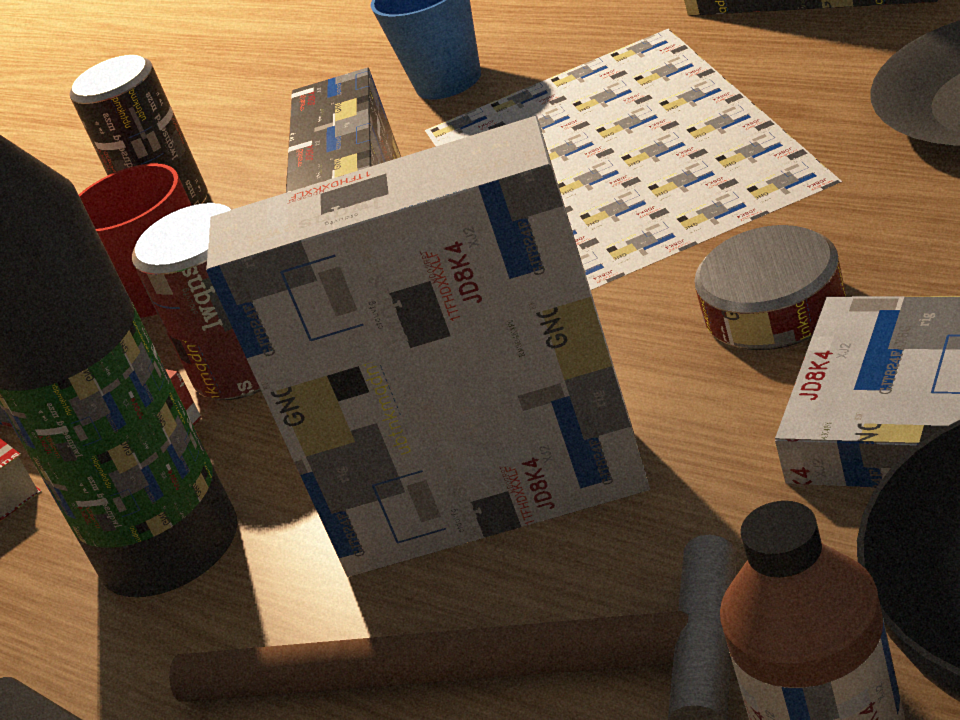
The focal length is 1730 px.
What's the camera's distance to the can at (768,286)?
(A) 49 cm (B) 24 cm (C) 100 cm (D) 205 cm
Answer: C
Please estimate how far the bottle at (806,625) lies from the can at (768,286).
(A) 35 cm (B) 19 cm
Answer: A
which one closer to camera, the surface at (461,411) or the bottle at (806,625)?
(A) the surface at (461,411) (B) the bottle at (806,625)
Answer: B
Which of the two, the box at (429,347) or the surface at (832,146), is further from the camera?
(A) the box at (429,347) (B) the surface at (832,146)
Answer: B
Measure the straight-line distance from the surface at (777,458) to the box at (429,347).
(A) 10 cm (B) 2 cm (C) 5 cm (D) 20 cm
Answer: D
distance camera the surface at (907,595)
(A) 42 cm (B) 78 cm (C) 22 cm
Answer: B
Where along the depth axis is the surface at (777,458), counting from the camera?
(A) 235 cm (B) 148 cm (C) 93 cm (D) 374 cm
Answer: C
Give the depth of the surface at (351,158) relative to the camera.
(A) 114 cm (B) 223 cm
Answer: A
